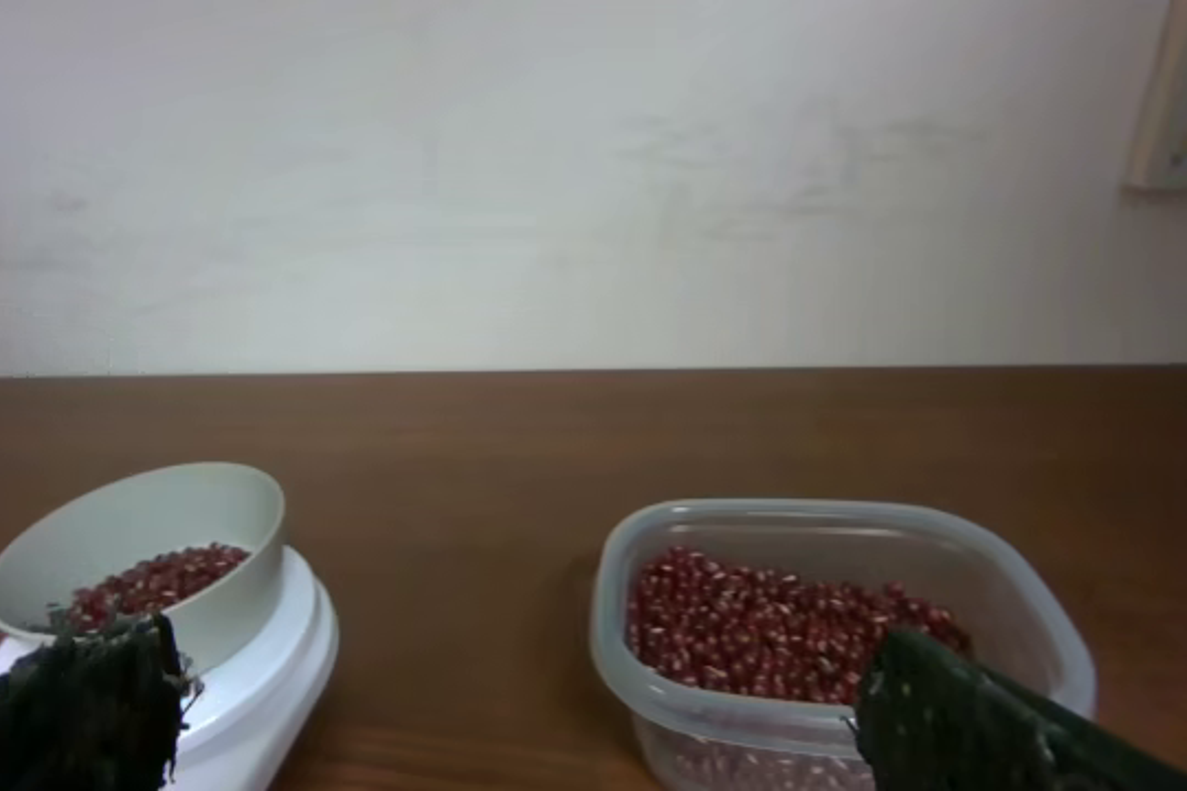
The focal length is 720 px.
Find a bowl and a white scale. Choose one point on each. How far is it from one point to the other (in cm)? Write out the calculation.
Bowl: pixel (181, 506), depth ~ 36.2 cm
White scale: pixel (245, 717), depth ~ 28.6 cm
Difference across the image ~ 9.6 cm
Depth difference = 36.2 - 28.6 = 7.6 cm
Straight-line distance = sqrt(difference across the image**2 + depth difference**2) = sqrt(9.6**2 + 7.6**2) = 12.2 cm
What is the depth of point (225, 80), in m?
0.585
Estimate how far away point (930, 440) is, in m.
0.489
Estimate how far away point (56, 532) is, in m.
0.329
